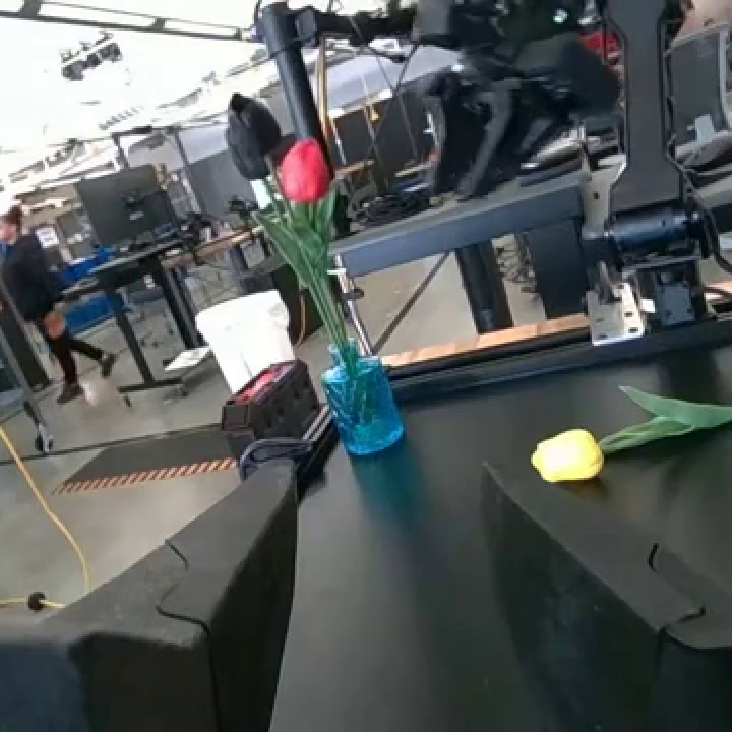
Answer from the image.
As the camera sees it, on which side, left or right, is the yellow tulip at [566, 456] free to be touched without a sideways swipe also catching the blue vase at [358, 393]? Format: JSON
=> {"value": "right"}
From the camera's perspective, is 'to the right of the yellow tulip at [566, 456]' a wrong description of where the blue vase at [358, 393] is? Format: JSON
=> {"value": "yes"}
